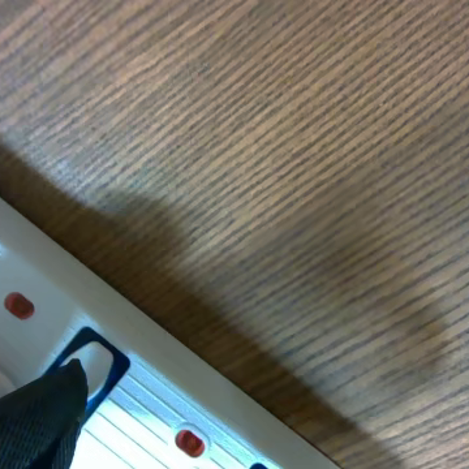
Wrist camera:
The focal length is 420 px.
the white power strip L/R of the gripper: left
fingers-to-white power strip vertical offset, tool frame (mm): down by 8
